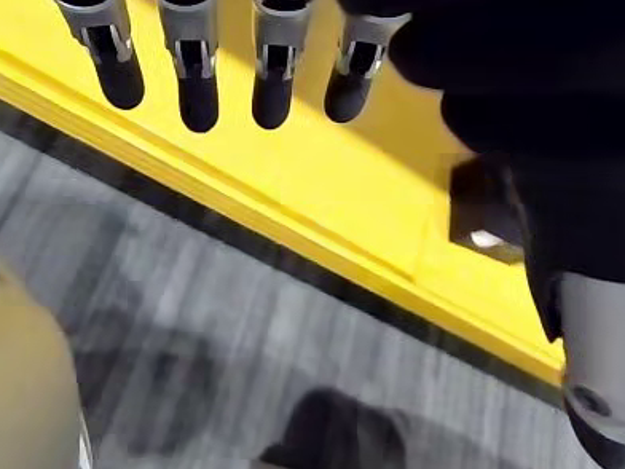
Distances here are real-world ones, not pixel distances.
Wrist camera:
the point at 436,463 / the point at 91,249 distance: 0.565 metres
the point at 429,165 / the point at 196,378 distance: 0.383 metres
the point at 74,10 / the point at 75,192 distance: 0.519 metres
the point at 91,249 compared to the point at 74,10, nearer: the point at 74,10
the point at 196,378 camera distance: 0.598 metres
